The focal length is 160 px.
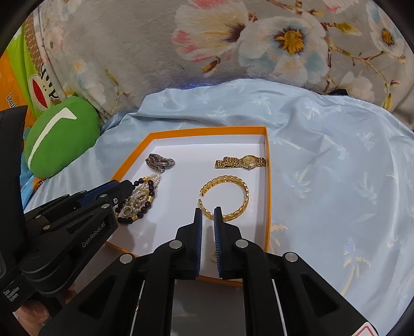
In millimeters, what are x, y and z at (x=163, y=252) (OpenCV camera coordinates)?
(-22, 39, 70)

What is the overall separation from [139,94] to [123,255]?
451 millimetres

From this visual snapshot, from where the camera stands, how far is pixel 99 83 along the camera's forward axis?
356 millimetres

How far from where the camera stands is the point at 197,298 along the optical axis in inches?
4.13

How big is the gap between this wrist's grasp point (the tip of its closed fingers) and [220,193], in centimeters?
5.9

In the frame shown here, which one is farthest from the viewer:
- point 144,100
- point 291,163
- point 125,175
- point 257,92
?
point 144,100

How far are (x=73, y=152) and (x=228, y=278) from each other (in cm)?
54.0

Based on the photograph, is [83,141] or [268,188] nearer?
[268,188]

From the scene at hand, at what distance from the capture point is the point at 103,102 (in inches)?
16.42

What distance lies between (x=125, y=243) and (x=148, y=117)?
11.90 inches

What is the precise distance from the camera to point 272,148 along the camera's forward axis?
0.737ft

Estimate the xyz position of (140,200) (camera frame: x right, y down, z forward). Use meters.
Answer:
(-0.086, 0.035, 0.189)

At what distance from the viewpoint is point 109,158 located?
0.30 m

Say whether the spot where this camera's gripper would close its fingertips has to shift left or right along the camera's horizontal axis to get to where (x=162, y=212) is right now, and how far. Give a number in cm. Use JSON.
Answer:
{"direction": "left", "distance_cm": 5.6}

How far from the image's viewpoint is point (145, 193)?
0.641 ft

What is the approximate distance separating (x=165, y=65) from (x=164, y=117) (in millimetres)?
145

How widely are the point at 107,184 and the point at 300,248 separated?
20.7 centimetres

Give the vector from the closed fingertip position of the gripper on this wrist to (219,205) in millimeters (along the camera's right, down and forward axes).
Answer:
(12, -2, 44)

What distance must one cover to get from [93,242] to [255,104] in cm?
30.4

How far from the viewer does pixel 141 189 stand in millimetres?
200

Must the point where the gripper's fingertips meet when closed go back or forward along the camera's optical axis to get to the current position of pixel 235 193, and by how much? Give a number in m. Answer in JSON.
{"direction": "forward", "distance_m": 0.051}

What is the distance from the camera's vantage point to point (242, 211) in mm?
160

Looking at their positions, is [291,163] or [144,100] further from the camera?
[144,100]

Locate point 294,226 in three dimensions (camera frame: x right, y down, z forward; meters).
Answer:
(0.085, 0.051, 0.135)

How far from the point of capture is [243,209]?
0.528 feet

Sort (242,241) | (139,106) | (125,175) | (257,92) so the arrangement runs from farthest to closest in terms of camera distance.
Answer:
(139,106) → (257,92) → (125,175) → (242,241)

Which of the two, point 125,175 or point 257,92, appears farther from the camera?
point 257,92
